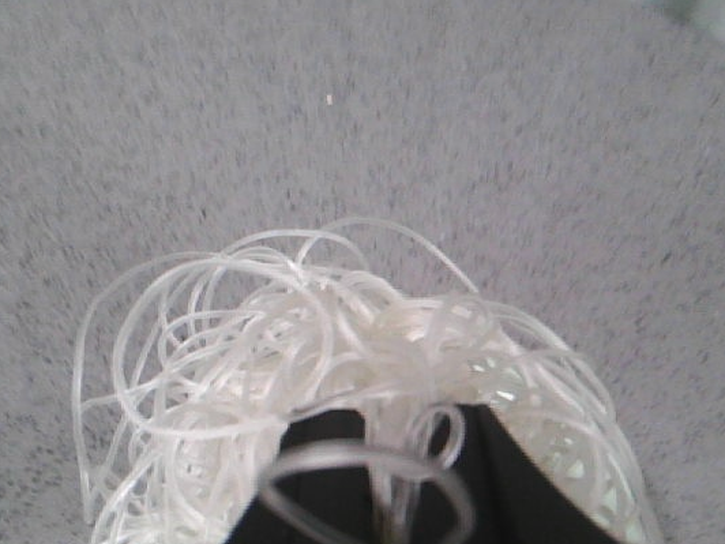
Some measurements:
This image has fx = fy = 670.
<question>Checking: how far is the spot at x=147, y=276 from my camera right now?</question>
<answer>Approx. 36.5 cm</answer>
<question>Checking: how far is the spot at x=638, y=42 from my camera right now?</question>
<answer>Approx. 46.5 cm</answer>
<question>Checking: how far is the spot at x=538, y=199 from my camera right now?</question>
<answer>Approx. 39.2 cm</answer>
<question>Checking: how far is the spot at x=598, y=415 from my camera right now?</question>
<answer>Approx. 31.2 cm</answer>
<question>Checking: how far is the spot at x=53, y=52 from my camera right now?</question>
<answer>Approx. 45.8 cm</answer>
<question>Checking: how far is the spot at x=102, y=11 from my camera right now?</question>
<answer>Approx. 48.1 cm</answer>
